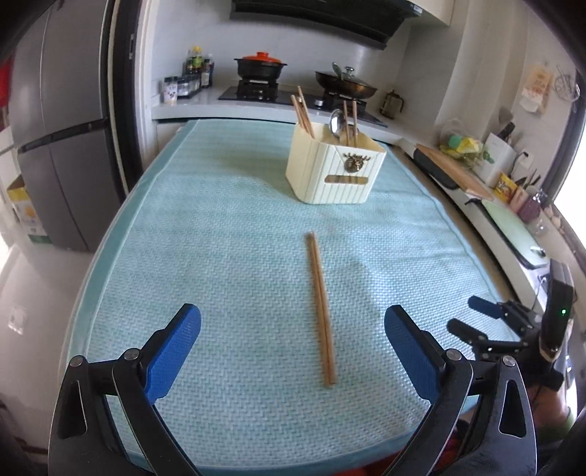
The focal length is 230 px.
is the metal spoon located at (334, 123) further away than 20 centimeters from cam
(yes/no)
Yes.
Camera-to-cutting board located at (453, 170) range? A rough figure will do.
61 centimeters.
What's farther from the viewpoint: the orange lid located at (262, 57) or the cream utensil holder located at (334, 170)?
The orange lid.
How far does the camera sit from the lidded wok located at (345, 86)? A rough figure will do.
81 centimeters.
Find the difference in distance from the camera, the light blue mat located at (219, 227) versus the point at (282, 364). A rough figure will do.
13 centimeters.
So how much further back is the point at (440, 160) than the point at (408, 402), then? A rough figure will do.
46 centimeters.
From the camera, how far is the point at (176, 306)? A rough figure will do.
24 centimeters.
